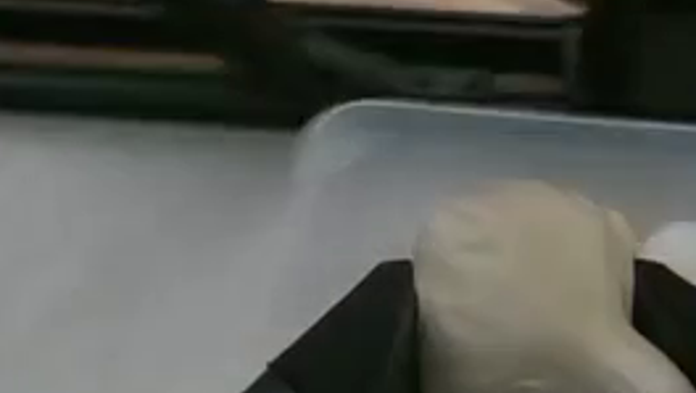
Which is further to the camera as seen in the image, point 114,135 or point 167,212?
point 114,135

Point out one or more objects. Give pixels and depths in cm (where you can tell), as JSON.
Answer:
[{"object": "clear basket", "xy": [649, 188]}, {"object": "pale beige garlic bulb", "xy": [520, 352], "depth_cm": 9.1}]

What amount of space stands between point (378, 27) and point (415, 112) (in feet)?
0.394

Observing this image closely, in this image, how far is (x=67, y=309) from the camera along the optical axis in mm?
284

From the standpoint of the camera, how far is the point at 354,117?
249mm

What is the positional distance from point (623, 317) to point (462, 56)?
0.899ft

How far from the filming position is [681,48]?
30.0cm

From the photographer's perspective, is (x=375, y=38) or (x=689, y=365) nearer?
(x=689, y=365)

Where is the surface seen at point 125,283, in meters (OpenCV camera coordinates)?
(-0.072, 0.028, 0.291)

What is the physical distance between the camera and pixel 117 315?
0.927 ft

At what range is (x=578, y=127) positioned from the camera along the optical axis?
24.1 cm

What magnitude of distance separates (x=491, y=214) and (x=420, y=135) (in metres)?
0.153

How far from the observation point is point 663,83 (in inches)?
12.20

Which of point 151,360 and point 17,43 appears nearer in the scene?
point 151,360

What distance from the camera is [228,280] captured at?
291 millimetres

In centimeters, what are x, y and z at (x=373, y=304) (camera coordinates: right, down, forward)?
(0.3, 1.1, 9.3)

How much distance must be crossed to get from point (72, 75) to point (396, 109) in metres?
0.164

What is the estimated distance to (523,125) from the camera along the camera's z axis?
0.796 feet
